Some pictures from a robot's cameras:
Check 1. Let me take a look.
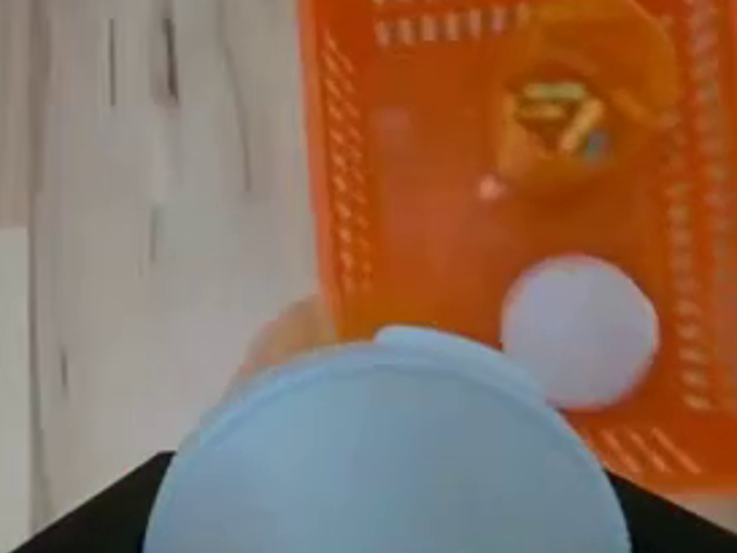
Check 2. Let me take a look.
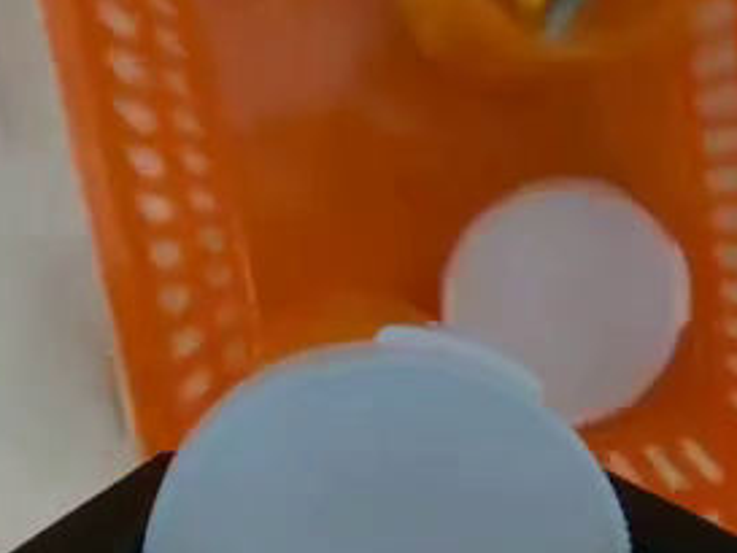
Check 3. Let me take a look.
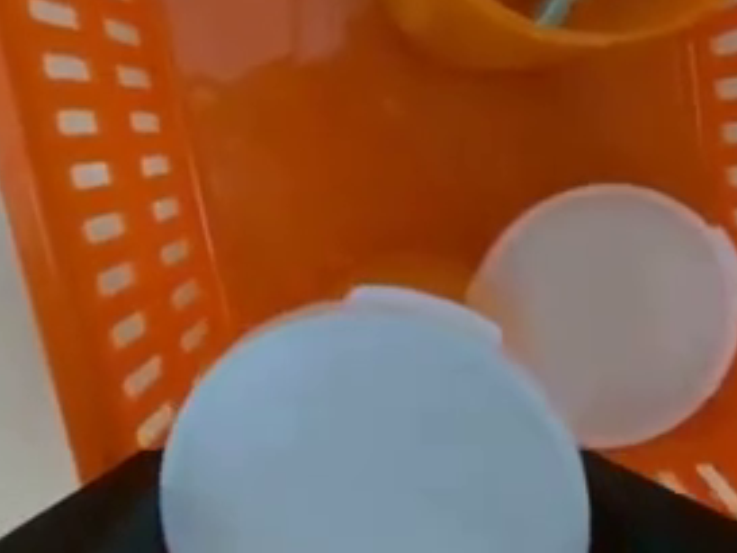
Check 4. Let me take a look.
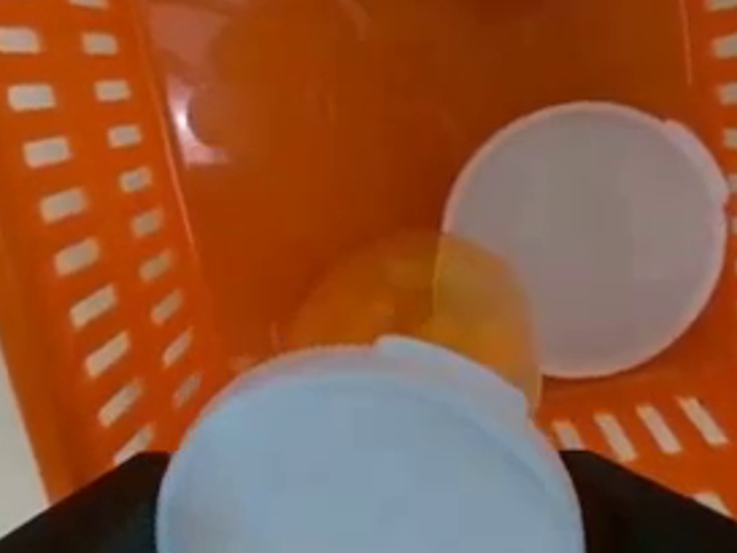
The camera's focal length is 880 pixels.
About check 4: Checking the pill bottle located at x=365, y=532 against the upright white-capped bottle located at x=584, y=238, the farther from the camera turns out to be the upright white-capped bottle.
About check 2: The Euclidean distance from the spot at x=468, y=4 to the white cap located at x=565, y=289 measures 5.4 centimetres.
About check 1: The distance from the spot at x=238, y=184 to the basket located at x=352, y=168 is 4.6 centimetres.
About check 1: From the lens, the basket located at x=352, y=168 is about 26.6 centimetres away.
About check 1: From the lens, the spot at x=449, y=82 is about 28.6 centimetres away.
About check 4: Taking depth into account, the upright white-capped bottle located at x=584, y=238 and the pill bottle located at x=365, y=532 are 8.1 centimetres apart.
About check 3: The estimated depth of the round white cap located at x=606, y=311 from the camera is 15.1 centimetres.
